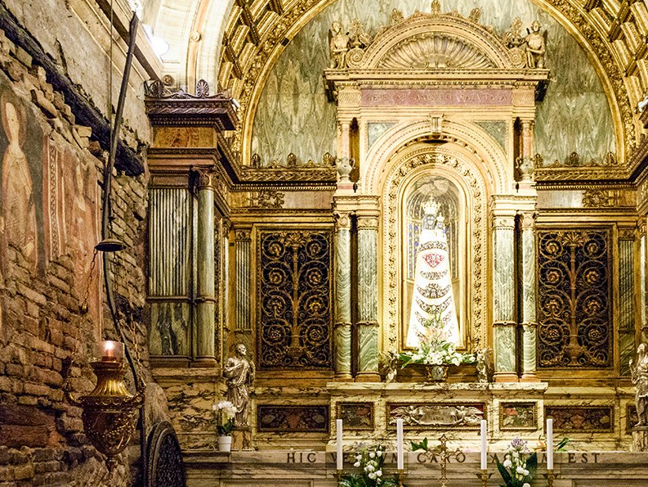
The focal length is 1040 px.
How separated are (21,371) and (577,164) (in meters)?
9.18

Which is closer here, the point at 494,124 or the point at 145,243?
the point at 145,243

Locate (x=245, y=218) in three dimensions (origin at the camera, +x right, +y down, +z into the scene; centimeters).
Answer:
(-108, -35, 1469)

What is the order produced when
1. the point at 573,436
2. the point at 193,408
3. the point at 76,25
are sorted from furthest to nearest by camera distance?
the point at 573,436 > the point at 193,408 > the point at 76,25

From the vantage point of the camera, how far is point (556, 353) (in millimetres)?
14151

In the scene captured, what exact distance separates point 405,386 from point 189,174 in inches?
154

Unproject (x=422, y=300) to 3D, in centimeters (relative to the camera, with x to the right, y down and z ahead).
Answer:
(138, 80, 1443)

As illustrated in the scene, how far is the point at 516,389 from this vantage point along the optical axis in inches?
522

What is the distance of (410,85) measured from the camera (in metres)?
14.6

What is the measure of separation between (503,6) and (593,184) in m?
2.93

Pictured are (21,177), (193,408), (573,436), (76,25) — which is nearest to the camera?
(21,177)

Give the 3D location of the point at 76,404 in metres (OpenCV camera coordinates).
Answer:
(-1.97, 1.30, 8.57)

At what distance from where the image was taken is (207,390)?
11.6 metres

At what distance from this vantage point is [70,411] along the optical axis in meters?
8.47

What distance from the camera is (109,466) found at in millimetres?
9248

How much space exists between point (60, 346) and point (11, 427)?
139 centimetres

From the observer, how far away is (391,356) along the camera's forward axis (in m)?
14.1

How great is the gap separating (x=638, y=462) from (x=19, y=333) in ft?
21.3

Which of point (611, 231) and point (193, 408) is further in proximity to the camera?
point (611, 231)

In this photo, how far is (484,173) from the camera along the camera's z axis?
14438 mm

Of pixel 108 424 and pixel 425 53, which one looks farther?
pixel 425 53

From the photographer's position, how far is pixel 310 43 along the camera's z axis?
49.7 ft

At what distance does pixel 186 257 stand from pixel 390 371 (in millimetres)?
3502
